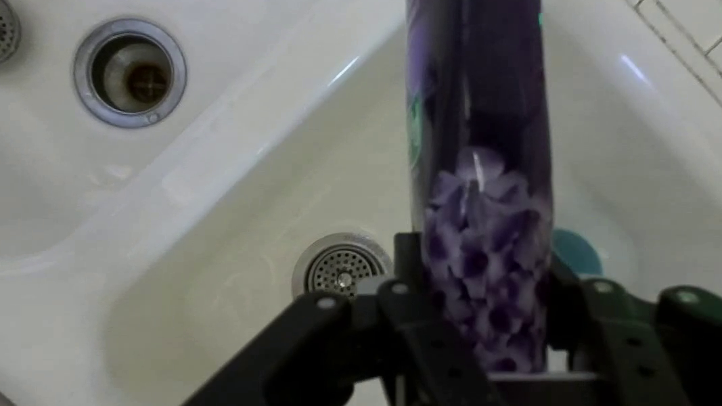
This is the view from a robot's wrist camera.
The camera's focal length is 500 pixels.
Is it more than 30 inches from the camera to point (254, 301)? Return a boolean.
false
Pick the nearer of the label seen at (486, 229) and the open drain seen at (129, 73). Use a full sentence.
From the camera's viewpoint, the closer of the label seen at (486, 229) and the open drain seen at (129, 73) is the label.
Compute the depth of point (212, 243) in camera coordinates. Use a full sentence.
The distance between the lens and point (212, 243) is 18.2 inches.
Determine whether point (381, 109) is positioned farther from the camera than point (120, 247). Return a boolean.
true
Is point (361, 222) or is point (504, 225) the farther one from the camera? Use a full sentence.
Checking point (361, 222) against point (504, 225), the farther from the camera turns out to be point (361, 222).
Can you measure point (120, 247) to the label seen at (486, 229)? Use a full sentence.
The 3D distance between point (120, 247) and the label seen at (486, 229) comes to 12.4 inches.
